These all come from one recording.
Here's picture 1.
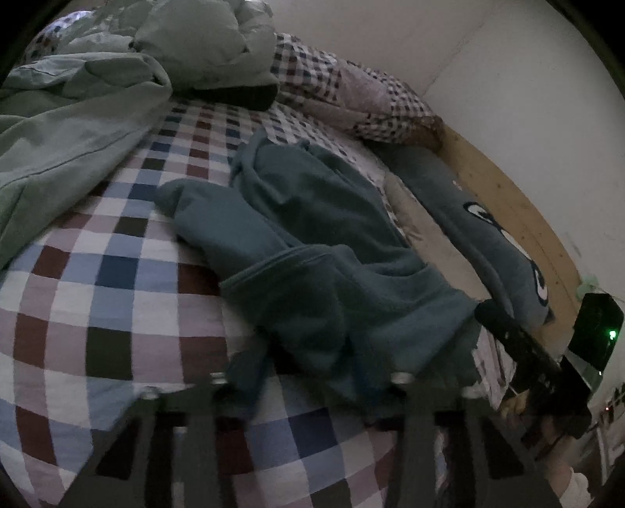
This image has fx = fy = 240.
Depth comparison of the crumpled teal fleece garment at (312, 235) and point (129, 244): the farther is the crumpled teal fleece garment at (312, 235).
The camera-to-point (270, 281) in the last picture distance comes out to 10.9 cm.
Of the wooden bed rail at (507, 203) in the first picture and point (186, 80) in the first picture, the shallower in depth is point (186, 80) in the first picture.
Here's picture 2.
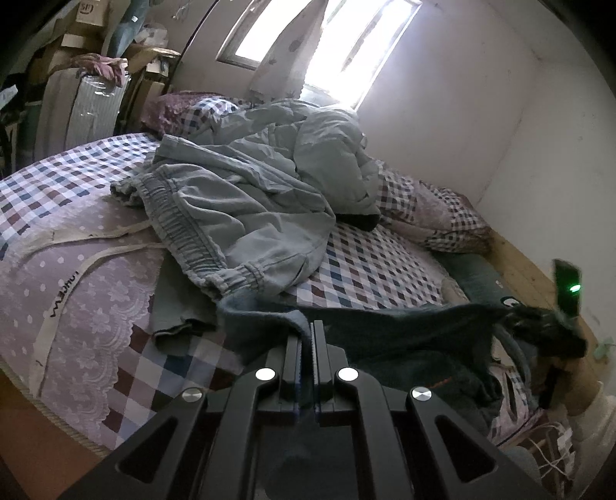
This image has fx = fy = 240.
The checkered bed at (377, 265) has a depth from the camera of 60.9 cm.
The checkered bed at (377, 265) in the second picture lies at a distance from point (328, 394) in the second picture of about 57.3 cm.
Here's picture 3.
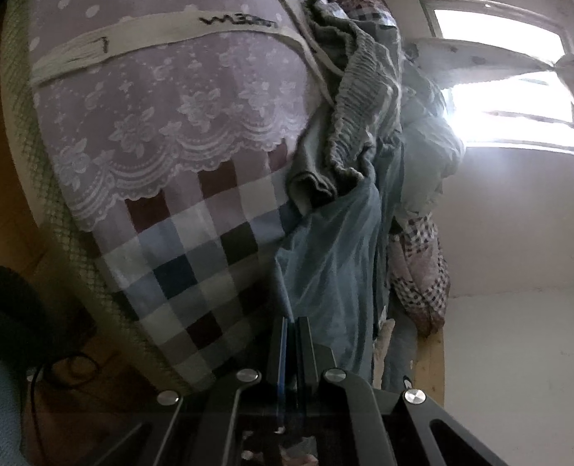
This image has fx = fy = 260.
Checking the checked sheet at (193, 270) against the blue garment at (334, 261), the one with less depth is the checked sheet.
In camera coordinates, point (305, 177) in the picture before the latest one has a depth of 62.6 cm.
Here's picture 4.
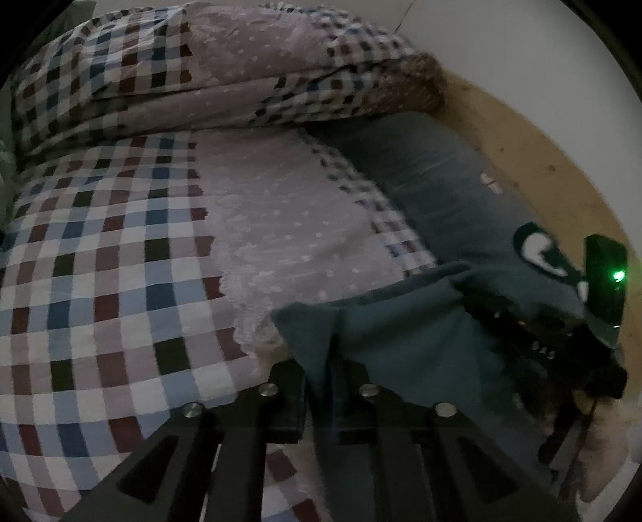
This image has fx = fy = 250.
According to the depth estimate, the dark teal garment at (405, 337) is 15.6 cm from the camera.
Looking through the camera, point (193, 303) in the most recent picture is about 17.2 cm away.
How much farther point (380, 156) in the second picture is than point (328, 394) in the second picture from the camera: 121.5 cm.
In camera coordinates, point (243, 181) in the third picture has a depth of 16.0 cm.
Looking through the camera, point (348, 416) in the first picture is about 12.4 cm away.
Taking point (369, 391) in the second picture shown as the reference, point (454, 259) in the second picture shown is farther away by 104.8 cm.
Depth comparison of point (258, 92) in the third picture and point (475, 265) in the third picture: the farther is point (475, 265) in the third picture.
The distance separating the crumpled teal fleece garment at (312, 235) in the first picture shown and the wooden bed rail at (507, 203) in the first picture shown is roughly 106.1 cm.
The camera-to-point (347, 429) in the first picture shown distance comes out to 11.7 cm.
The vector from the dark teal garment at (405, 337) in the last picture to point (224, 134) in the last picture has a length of 42.0 cm.
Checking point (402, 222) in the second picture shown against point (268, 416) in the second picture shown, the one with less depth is point (268, 416) in the second picture shown.
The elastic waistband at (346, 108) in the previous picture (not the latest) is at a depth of 24.5 cm.
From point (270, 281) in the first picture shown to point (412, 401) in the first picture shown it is 7.7 cm.
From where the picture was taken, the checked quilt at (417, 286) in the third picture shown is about 115.1 cm away.
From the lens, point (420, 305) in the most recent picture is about 16.4 cm away.
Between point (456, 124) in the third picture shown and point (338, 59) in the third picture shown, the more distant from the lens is point (456, 124) in the third picture shown.
